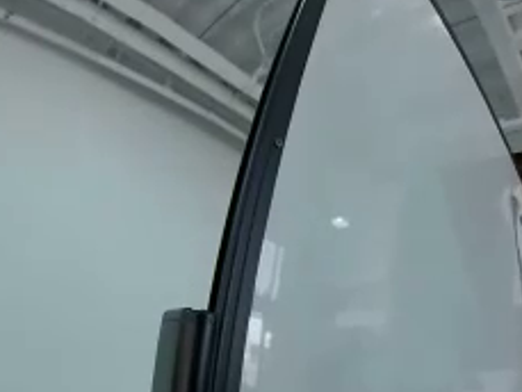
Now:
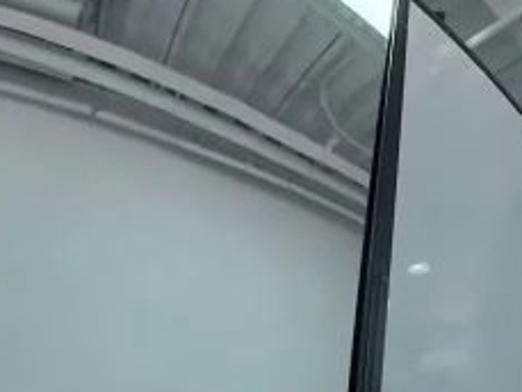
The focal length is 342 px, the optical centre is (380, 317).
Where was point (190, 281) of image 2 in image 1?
[90, 211]
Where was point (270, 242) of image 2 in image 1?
[182, 176]
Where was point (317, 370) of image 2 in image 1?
hidden
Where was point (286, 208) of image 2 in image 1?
[203, 141]
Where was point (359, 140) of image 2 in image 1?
hidden
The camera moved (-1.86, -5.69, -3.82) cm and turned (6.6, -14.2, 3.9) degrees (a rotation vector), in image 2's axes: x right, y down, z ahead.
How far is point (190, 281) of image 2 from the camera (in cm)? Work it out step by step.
Match in image 1: (90, 211)
Lens distortion: too large to triangulate
Depth ≈ 171.0 cm
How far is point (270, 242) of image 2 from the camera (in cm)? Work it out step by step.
Match in image 1: (182, 176)
Lens distortion: too large to triangulate
Depth ≈ 205.3 cm
